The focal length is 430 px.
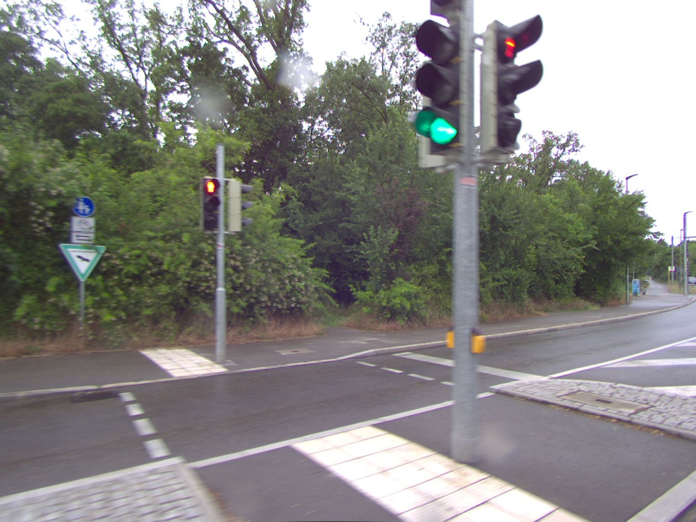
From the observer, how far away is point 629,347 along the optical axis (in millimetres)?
9411

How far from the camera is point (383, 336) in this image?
410 inches

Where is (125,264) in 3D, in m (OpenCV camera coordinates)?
(-4.89, 0.08, 9.27)

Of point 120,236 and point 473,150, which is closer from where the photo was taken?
point 473,150

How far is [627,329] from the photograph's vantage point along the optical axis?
1277cm

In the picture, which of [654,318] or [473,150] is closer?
[473,150]

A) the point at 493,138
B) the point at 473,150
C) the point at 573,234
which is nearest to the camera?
the point at 493,138

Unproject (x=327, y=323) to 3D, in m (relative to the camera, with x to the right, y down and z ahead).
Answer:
(-0.70, 2.00, 14.21)

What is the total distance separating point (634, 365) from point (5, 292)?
12045 millimetres

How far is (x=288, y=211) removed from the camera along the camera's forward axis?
19.9m

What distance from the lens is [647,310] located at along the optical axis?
807 inches

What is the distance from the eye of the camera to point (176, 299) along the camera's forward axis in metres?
10.2

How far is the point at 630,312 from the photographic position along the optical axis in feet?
62.9

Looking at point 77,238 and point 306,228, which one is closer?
point 77,238

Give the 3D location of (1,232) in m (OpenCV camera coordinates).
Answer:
(-6.99, -0.55, 8.45)

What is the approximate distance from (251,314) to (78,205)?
4635mm

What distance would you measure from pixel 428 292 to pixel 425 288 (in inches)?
20.6

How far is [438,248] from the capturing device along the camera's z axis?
1579 centimetres

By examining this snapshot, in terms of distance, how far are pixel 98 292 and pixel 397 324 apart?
794 cm

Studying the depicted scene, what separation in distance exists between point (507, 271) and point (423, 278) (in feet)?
15.2

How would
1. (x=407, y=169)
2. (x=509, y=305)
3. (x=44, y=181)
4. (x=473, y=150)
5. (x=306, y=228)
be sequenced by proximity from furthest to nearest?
1. (x=306, y=228)
2. (x=509, y=305)
3. (x=407, y=169)
4. (x=44, y=181)
5. (x=473, y=150)

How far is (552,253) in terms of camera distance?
21932 mm

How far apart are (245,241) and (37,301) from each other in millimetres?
4875
